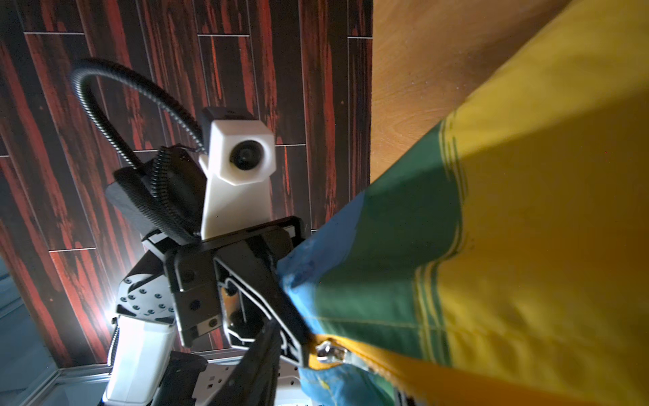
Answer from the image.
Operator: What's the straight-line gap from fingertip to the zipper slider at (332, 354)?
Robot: About 12 mm.
